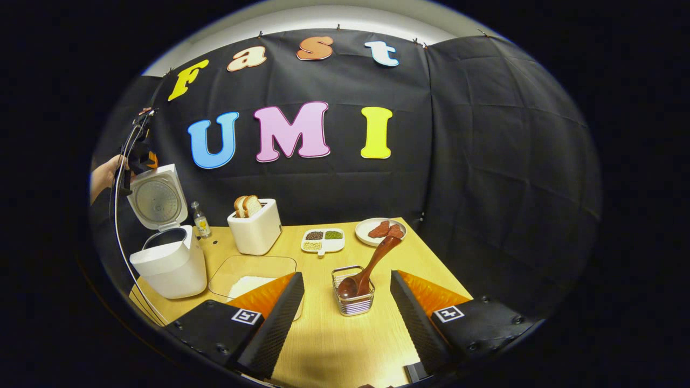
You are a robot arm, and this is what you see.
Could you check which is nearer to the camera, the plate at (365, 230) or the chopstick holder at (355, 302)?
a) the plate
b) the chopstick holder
b
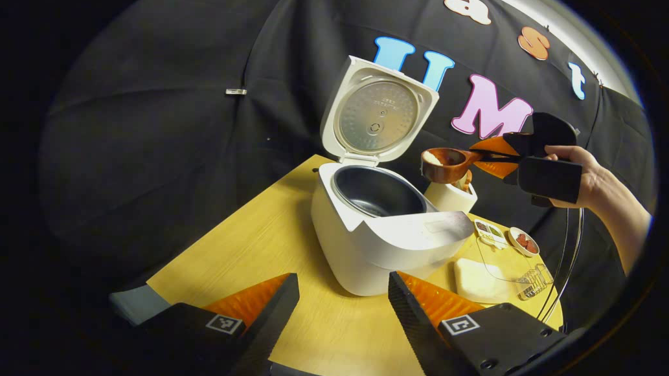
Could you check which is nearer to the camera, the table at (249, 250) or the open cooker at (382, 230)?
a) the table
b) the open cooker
b
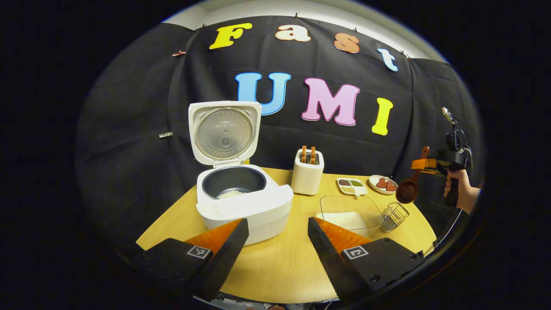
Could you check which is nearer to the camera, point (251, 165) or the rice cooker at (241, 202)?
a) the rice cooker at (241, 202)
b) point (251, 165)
a
